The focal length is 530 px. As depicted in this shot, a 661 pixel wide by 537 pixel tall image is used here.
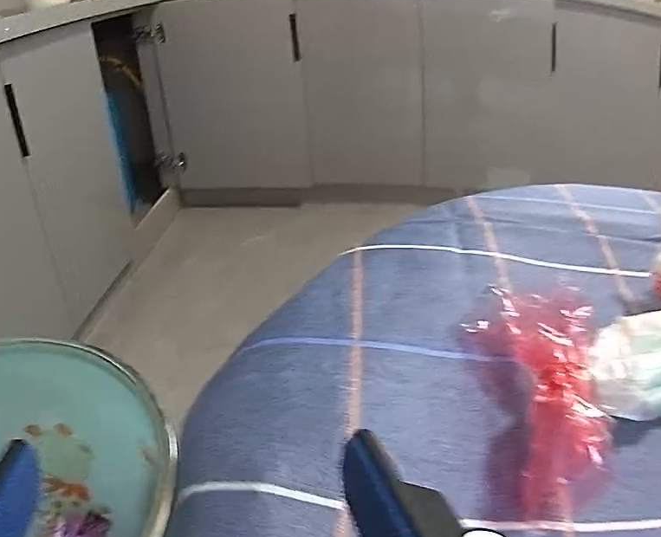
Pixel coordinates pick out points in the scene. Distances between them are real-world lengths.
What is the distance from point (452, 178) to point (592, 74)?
62.7 cm

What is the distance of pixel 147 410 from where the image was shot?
0.792 ft

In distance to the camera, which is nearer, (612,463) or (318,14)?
(612,463)

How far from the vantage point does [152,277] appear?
4.822 ft

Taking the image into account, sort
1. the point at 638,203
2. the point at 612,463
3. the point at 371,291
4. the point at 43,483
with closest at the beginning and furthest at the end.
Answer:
1. the point at 612,463
2. the point at 371,291
3. the point at 43,483
4. the point at 638,203

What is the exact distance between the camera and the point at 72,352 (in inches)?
10.88

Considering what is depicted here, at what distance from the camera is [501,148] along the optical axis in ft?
5.575

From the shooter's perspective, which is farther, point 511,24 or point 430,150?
point 430,150

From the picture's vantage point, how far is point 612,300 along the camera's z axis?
30.0 cm

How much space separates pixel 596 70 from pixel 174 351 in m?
1.552

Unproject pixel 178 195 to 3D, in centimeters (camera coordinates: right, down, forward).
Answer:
(-53.8, -26.7, 185.2)

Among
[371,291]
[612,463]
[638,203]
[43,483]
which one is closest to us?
[612,463]

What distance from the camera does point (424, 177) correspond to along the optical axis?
1.781 metres

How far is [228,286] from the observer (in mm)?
1449

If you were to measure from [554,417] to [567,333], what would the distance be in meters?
0.056

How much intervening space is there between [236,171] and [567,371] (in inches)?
66.61

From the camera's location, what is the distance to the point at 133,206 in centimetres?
166.1

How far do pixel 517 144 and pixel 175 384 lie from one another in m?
1.311

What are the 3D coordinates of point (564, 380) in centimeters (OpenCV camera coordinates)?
(9.4, 4.1, 19.4)

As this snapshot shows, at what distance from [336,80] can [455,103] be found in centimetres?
38.4

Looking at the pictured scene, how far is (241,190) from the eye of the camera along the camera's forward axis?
6.019 ft

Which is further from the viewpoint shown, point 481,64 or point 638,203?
point 481,64

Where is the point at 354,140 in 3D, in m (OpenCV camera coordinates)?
(0.091, -0.414, 1.728)
